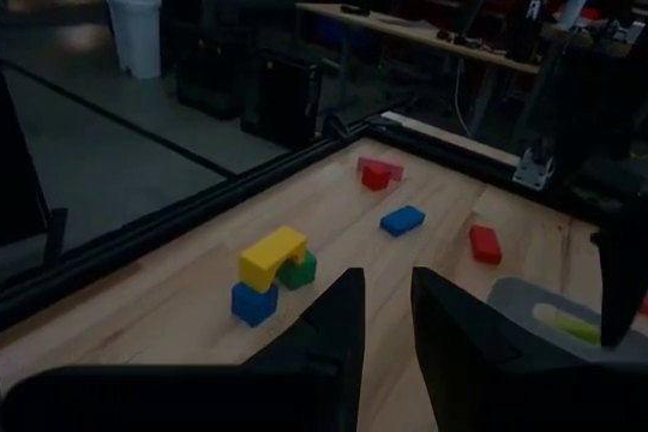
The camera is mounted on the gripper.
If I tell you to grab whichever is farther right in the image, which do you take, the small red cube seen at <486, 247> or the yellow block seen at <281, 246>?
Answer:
The small red cube
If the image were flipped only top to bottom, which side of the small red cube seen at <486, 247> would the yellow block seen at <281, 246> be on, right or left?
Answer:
Left
